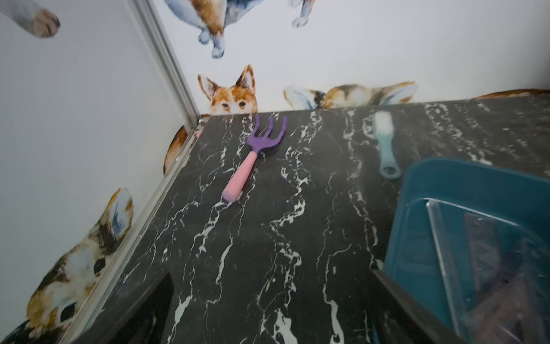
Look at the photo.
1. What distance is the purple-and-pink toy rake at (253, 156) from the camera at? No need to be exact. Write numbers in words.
Thirty-nine centimetres
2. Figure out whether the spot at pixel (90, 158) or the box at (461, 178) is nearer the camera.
The box at (461, 178)
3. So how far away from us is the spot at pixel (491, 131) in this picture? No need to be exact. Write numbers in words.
Thirty-seven centimetres
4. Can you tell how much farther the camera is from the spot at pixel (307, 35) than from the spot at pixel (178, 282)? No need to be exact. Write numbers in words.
Fifteen centimetres
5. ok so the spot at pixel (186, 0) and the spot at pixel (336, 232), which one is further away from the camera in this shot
The spot at pixel (186, 0)
